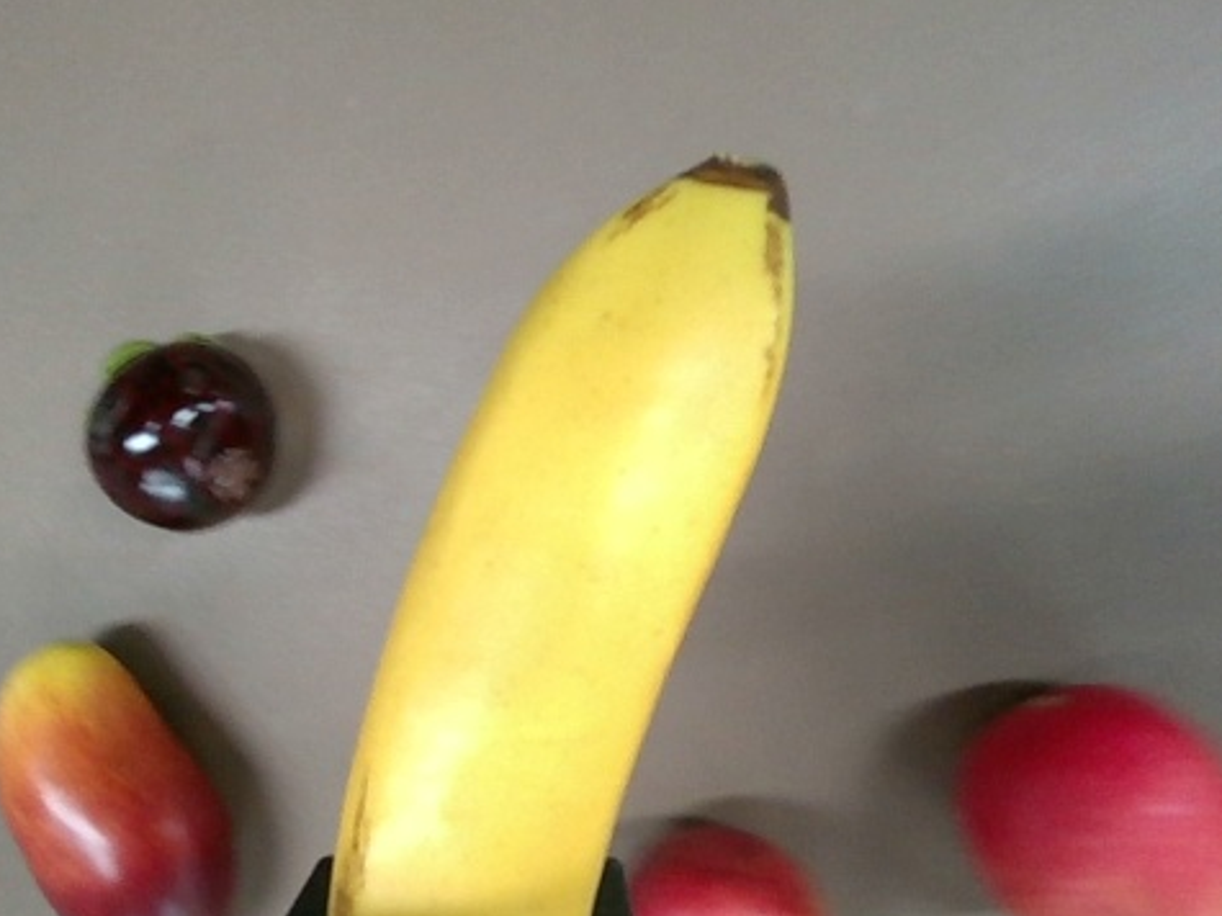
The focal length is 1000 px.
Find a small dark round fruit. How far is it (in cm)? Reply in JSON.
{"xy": [181, 430], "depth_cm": 30.0}
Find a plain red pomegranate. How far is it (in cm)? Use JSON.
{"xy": [1117, 824], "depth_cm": 26.1}
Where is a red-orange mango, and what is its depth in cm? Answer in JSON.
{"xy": [111, 801], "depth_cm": 32.5}
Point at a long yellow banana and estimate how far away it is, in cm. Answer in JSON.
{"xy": [572, 665], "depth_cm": 11.9}
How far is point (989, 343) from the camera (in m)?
0.308
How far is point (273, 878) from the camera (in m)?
0.378
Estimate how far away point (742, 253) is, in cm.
12.2
